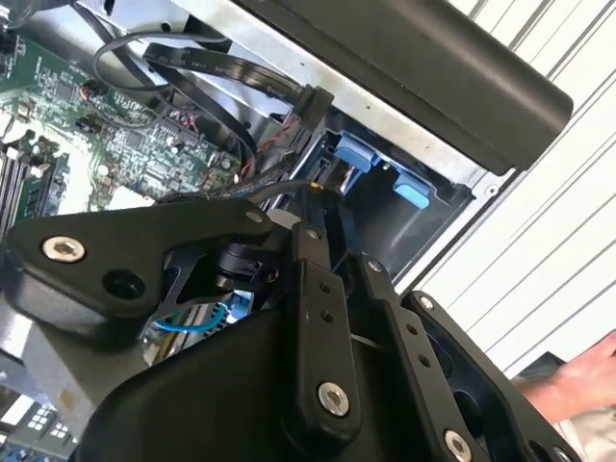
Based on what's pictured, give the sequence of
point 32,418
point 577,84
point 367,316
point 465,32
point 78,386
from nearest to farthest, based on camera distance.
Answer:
point 78,386, point 367,316, point 465,32, point 577,84, point 32,418

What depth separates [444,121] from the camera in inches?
5.57

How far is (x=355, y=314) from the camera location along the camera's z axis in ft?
0.365

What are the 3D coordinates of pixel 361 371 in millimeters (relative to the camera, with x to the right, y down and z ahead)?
(12, 31, 84)

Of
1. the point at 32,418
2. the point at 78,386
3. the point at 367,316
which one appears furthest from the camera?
the point at 32,418

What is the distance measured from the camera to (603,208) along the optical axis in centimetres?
32.8

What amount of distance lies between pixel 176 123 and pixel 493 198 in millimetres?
234

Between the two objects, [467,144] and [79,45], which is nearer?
[467,144]

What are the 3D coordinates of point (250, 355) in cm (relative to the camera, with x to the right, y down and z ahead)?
(-1.1, 2.5, 7.5)

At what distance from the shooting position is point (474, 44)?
0.435 ft

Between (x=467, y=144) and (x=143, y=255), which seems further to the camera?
(x=467, y=144)

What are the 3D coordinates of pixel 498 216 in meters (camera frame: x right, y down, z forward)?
(0.171, -0.012, 0.339)

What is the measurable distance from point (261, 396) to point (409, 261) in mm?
130

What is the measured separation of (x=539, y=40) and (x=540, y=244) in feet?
0.580

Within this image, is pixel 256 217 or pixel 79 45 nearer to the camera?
pixel 256 217

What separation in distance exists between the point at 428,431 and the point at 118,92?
1.027 feet

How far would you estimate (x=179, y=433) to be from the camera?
0.186 ft

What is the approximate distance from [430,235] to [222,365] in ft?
0.431

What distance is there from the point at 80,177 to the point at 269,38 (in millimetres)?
263

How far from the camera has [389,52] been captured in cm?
13.1

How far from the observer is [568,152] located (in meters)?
0.306

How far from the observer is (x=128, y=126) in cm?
29.6

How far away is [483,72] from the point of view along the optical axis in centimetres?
13.4
